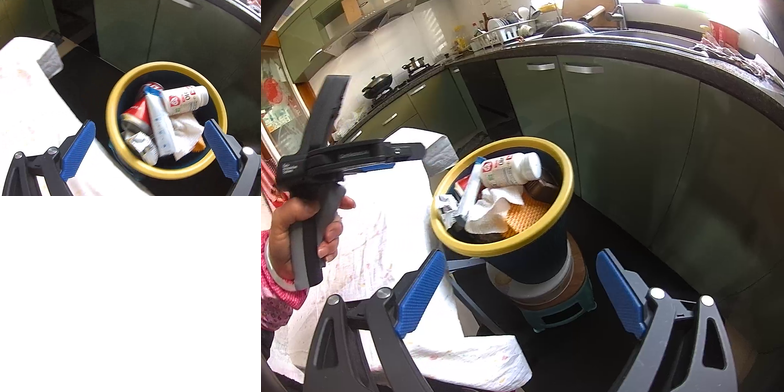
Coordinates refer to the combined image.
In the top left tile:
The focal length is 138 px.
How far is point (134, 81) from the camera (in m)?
0.283
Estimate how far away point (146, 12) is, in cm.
54.2
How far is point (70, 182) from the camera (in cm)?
11.4
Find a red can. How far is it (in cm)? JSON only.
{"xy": [137, 113], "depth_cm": 23.1}
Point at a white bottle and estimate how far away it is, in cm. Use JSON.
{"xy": [184, 100], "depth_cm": 22.6}
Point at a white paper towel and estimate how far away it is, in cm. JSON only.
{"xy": [186, 134], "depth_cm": 21.4}
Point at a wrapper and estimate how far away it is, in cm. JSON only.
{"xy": [160, 127], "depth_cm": 20.9}
